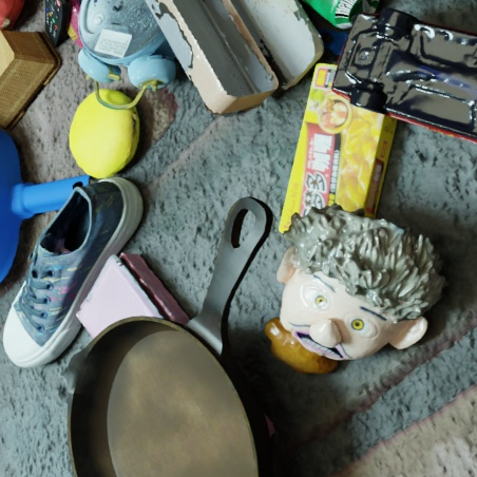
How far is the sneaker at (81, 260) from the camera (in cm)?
99.8
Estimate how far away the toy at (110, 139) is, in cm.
100.9
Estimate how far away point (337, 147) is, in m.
0.809
